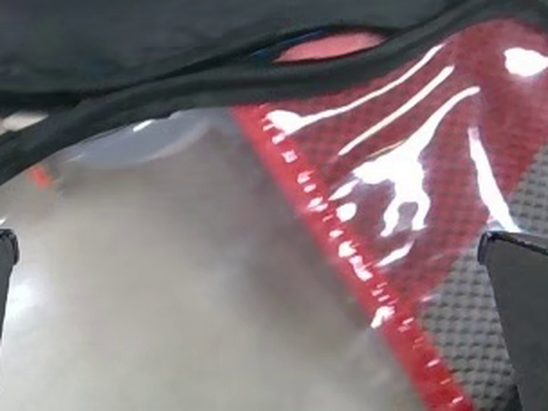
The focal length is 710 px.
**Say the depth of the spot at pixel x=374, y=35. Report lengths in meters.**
0.190 m

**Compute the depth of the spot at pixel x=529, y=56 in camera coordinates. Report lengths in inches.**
8.2 in

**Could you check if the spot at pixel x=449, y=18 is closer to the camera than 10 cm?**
Nope

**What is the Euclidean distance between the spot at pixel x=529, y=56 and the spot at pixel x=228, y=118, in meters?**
0.091 m

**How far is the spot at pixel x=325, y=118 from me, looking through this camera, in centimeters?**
17.5 cm

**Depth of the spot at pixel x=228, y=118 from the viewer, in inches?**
7.1 in

